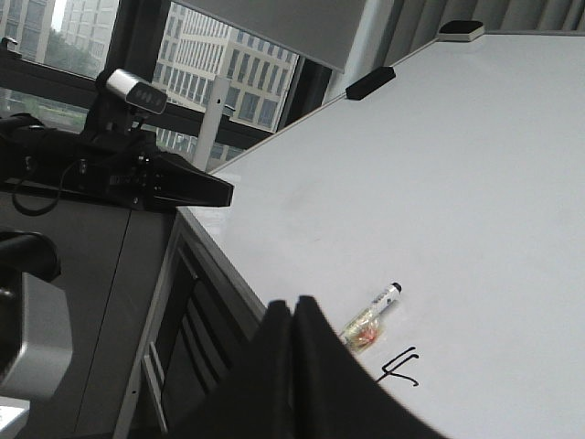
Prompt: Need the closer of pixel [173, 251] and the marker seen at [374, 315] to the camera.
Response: The marker seen at [374, 315] is in front.

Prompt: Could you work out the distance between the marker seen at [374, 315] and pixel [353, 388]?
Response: About 46.8 centimetres.

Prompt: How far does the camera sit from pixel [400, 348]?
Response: Close to 48.5 centimetres.

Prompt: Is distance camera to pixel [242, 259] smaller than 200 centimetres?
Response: Yes.

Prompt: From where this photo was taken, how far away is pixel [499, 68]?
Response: 90.9 centimetres or so.

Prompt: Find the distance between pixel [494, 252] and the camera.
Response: Approximately 53.8 centimetres.

